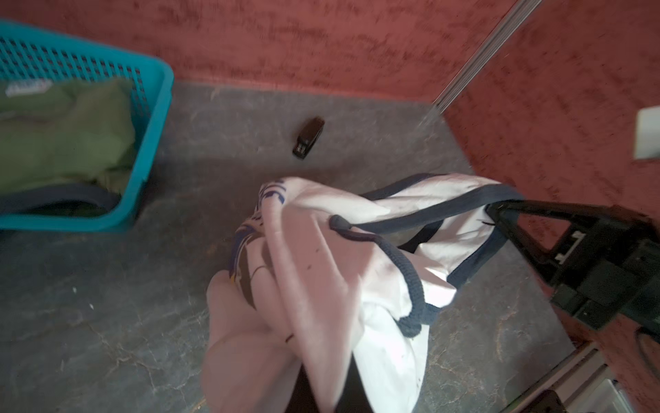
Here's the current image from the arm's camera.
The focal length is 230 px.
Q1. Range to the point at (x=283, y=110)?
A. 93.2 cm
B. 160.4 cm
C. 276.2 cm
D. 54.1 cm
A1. D

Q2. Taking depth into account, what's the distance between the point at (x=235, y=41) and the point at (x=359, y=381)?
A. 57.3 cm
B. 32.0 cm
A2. A

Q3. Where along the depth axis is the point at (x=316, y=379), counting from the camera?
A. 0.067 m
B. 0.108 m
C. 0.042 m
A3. A

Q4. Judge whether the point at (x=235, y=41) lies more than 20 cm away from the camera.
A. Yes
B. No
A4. A

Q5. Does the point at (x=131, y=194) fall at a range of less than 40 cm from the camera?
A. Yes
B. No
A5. A

